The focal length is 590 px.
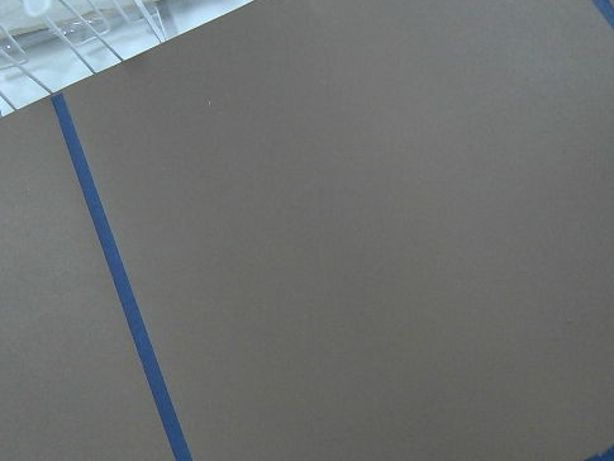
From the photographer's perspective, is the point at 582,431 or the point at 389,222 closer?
the point at 582,431

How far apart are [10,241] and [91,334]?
0.323 feet

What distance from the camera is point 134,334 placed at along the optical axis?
16.16 inches

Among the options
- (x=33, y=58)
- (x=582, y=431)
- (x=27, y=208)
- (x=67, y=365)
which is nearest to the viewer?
(x=582, y=431)

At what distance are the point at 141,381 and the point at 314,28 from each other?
288 mm

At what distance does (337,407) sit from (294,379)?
0.109 ft

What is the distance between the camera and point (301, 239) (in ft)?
1.350

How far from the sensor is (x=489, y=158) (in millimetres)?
407

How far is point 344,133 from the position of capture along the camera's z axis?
1.408 feet

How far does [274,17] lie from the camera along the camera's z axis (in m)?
0.466

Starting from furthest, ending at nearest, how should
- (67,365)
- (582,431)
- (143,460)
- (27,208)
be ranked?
(27,208)
(67,365)
(143,460)
(582,431)

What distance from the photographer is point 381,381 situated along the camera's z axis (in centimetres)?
37.6

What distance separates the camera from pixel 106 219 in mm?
438

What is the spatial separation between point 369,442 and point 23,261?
0.276 meters

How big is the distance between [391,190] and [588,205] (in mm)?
133

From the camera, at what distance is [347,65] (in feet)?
1.458

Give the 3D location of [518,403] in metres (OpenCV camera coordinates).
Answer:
(0.132, 0.108, 0.359)

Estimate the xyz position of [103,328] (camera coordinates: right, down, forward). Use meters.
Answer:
(-0.140, 0.068, 0.415)

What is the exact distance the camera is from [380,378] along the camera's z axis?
1.237 feet

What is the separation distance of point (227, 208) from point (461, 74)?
19.8cm

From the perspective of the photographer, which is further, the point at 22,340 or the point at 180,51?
the point at 180,51

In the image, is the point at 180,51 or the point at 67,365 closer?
the point at 67,365

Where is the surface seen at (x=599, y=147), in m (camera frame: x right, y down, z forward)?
(0.203, -0.058, 0.397)
